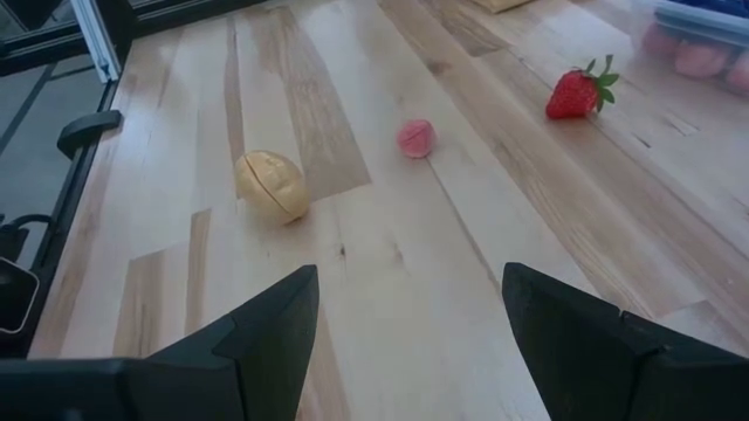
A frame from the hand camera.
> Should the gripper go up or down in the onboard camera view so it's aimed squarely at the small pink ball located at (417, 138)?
Up
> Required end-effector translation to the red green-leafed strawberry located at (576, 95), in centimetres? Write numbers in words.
Right by thirteen centimetres / up by four centimetres / forward by eighteen centimetres
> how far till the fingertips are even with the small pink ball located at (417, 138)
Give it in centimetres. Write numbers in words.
Eighteen centimetres
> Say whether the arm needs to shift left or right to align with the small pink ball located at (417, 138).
Right
